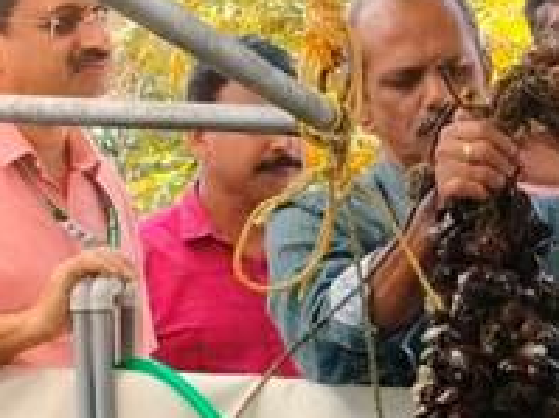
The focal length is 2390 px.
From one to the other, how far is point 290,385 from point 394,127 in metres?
0.54

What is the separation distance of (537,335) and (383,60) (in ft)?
4.90

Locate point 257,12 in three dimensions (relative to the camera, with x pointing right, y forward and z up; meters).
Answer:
(-0.13, 14.14, 1.15)

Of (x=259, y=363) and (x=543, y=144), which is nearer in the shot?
(x=543, y=144)

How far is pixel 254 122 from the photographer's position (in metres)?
3.43

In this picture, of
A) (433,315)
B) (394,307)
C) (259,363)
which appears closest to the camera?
(433,315)

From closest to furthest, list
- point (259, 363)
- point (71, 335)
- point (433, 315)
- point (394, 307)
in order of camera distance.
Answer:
1. point (433, 315)
2. point (394, 307)
3. point (71, 335)
4. point (259, 363)

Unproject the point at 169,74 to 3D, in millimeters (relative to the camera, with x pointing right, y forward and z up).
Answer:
(-664, 14664, 819)

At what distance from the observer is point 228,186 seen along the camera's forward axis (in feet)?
20.2

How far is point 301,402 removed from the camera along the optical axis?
14.9 ft

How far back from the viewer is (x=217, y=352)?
19.2 feet

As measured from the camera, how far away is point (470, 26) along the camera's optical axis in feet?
15.6

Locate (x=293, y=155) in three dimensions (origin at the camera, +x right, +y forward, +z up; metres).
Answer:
(0.04, 6.19, 0.14)

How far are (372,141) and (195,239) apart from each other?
7.75 ft

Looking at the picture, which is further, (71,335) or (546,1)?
(546,1)

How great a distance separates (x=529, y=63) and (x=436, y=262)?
0.32 metres

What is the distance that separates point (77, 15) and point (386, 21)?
33.6 inches

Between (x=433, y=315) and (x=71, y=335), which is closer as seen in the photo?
(x=433, y=315)

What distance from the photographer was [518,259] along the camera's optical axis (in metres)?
3.31

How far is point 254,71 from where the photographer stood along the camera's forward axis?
3.26 m

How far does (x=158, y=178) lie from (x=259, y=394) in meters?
10.6

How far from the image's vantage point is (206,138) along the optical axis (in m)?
6.24

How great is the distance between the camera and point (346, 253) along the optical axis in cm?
446
